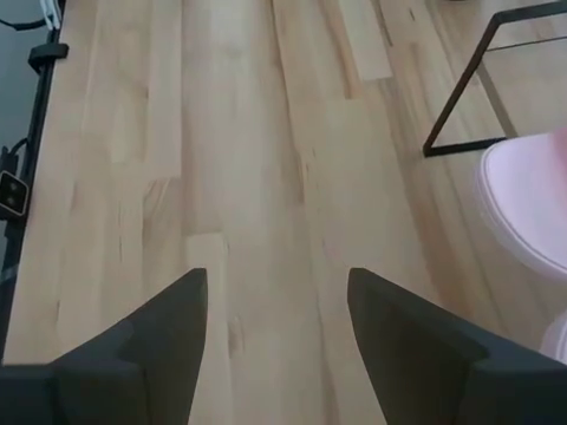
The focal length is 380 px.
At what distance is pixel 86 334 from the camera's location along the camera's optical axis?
14.92 inches

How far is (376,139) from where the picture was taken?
46.0 cm

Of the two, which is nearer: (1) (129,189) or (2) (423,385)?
(2) (423,385)

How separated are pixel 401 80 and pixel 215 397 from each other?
0.424 m

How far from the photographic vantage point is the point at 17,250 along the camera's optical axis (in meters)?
0.421

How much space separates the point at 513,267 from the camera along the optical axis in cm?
39.1

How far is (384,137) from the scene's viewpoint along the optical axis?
460 mm

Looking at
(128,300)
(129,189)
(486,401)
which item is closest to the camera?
(486,401)

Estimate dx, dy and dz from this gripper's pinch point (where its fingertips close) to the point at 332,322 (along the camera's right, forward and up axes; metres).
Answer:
(0.046, 0.265, -0.088)

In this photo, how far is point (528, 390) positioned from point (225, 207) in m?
0.395

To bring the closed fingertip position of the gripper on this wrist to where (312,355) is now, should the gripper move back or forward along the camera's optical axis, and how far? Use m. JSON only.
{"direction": "forward", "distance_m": 0.253}

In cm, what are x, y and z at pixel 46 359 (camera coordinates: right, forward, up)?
(-24.5, 37.0, -15.2)

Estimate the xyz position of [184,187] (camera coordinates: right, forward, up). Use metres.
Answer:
(-0.118, 0.446, 0.030)

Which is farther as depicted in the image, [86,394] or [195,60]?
[195,60]

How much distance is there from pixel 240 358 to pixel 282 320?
5.5 cm

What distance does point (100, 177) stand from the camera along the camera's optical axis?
458mm

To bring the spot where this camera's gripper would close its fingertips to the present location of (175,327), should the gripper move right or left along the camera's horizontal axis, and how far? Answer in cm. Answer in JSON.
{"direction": "left", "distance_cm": 2.0}

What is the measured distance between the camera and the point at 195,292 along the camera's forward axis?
86 mm

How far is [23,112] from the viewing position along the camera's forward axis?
0.511 metres

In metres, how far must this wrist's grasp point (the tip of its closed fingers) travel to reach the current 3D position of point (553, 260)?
0.184

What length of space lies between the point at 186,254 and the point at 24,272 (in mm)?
192

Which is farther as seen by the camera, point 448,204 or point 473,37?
point 473,37

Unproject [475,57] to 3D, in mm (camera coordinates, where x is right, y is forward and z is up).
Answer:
(152, 319, 124)

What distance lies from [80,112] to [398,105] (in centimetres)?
41.9

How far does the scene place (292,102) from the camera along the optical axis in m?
0.489

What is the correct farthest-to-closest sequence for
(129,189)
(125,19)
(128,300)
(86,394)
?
(125,19)
(129,189)
(128,300)
(86,394)

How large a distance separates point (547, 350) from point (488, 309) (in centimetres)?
18.4
